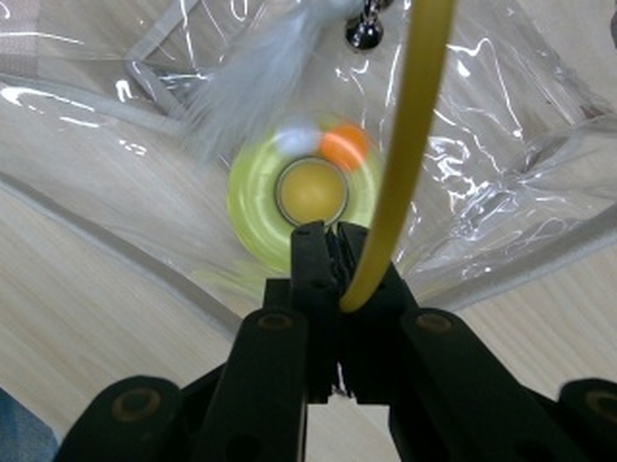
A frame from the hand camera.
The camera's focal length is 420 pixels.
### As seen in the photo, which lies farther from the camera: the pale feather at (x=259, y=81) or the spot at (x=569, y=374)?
spot at (x=569, y=374)

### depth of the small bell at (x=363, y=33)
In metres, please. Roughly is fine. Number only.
0.26

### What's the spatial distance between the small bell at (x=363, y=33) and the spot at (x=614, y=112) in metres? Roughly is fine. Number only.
0.18

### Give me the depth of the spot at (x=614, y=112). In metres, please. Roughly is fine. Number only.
0.29

